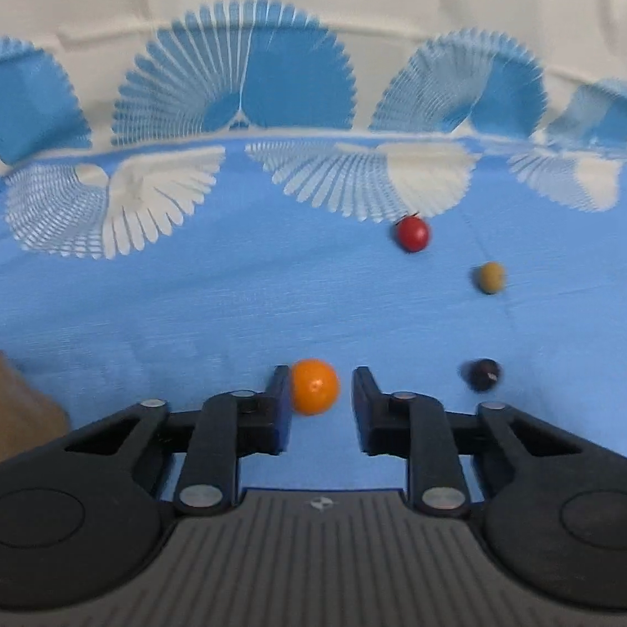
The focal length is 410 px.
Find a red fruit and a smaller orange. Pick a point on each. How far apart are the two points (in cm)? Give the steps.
Red fruit: at (413, 234), depth ≈ 36.9 cm
Smaller orange: at (315, 387), depth ≈ 24.0 cm
Offset in the image plane ≈ 13.5 cm
Depth offset = 36.9 − 24.0 = 12.9 cm
Distance = √(offset in the image plane² + depth offset²) = √(13.5² + 12.9²) = 18.7 cm
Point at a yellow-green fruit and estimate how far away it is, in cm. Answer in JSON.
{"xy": [489, 278], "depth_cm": 35.3}
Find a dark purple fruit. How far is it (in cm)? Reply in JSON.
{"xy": [481, 374], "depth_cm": 30.1}
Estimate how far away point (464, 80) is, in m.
0.451
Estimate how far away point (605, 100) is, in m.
0.517
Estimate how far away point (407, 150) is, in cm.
46.5
